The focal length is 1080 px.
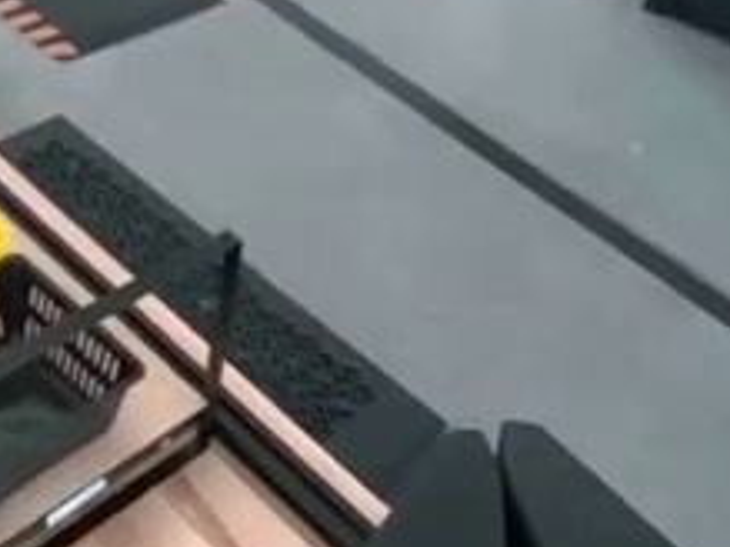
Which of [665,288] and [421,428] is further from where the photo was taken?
[665,288]

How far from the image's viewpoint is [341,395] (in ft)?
3.473

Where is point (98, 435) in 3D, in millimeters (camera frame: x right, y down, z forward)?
(-143, 87, 577)

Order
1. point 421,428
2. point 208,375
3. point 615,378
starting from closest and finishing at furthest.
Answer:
1. point 208,375
2. point 421,428
3. point 615,378

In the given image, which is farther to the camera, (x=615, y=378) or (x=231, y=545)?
(x=615, y=378)

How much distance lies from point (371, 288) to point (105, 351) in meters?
1.449

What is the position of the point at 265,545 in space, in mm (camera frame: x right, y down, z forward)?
(-57, 154, 607)

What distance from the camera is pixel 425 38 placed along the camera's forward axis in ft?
8.735

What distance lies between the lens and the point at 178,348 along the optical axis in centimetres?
66.7

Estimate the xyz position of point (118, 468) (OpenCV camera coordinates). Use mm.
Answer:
(-134, 106, 582)

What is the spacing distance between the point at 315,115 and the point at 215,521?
181.8 centimetres

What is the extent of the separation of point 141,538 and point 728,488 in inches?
57.31

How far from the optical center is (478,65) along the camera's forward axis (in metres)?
2.621

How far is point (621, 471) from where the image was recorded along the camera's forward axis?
1.808m

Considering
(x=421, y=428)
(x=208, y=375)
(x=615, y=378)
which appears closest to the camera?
(x=208, y=375)

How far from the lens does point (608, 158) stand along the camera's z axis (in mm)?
2447

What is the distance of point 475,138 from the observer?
2406 mm

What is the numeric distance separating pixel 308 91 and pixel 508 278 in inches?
26.06

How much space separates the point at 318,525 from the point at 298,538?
0.014m

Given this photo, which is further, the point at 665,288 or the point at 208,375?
the point at 665,288

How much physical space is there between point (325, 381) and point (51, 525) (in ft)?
1.719

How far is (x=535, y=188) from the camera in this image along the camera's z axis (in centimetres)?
231.8

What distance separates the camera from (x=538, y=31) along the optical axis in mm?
2789
